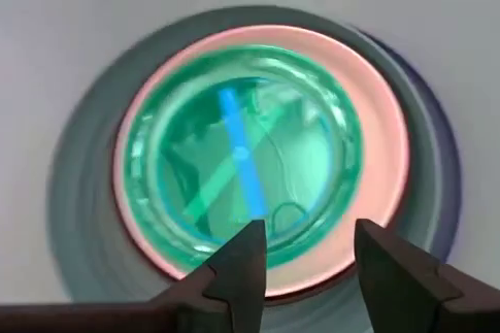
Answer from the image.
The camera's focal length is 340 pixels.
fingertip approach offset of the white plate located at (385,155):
9.6 cm
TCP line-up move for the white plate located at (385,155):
right: 5.4 cm, up: 0.4 cm
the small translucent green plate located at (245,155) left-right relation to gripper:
left
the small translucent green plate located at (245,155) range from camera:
22.6 cm
